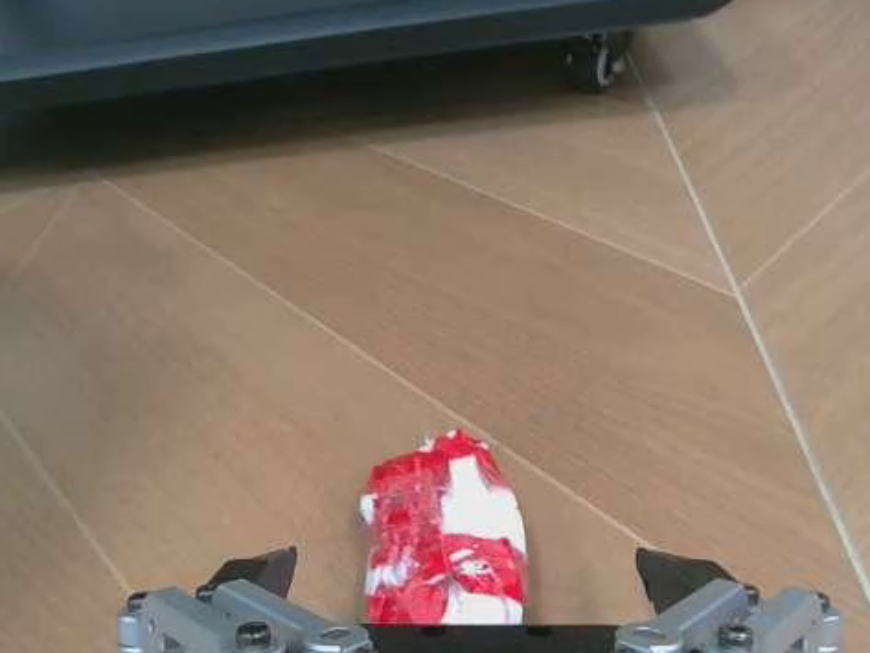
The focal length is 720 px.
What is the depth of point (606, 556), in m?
0.253
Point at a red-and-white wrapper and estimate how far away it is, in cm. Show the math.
Pixel: (446, 526)
Endpoints: (368, 527), (525, 527)
Span in the image = 525 − 368 = 157 px
Physical span ≈ 5.4 cm
Depth = focal length × physical span ÷ span in the image = 720 × 5.4 ÷ 157 = 24.8 cm
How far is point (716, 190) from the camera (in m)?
0.405
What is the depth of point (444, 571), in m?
0.230
